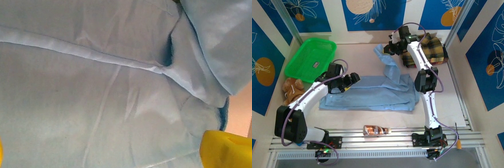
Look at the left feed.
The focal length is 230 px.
Along where the gripper points, the separation between its tips and the cloth near (56, 64) is 12.3 centimetres.
Lining my fingers up with the cloth near (56, 64) takes a sideways move of 4.1 centimetres to the left.
